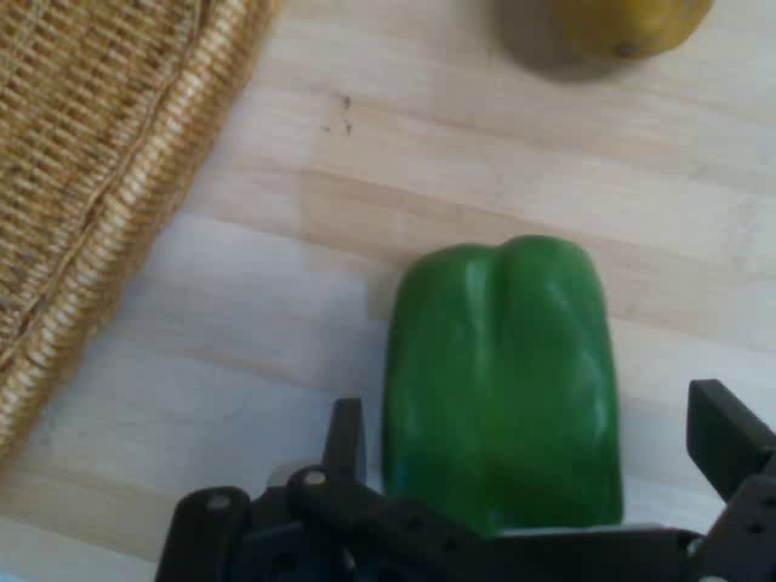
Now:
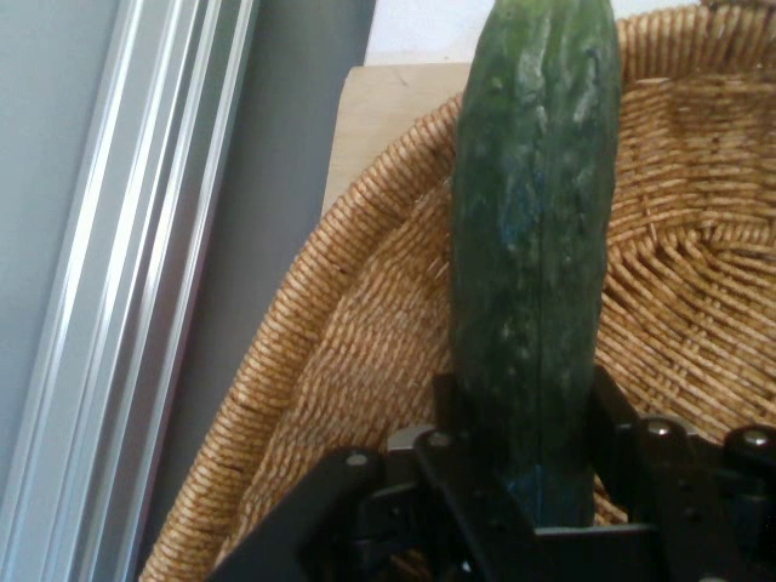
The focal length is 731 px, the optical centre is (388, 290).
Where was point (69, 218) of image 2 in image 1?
out of view
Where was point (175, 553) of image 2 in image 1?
out of view
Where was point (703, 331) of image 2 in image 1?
out of view
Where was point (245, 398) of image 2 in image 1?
out of view
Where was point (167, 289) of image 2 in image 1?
out of view
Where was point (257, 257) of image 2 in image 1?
out of view
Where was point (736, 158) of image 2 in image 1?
out of view
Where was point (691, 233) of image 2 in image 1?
out of view
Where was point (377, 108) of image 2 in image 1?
out of view
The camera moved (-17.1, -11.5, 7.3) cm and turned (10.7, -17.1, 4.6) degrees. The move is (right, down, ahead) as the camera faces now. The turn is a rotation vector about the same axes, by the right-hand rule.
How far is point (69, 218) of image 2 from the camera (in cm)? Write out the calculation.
Match in image 1: out of view, so can't triangulate
Estimated depth ≈ 44.1 cm
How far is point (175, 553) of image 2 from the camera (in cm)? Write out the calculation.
Match in image 1: out of view, so can't triangulate
Estimated depth ≈ 22.5 cm
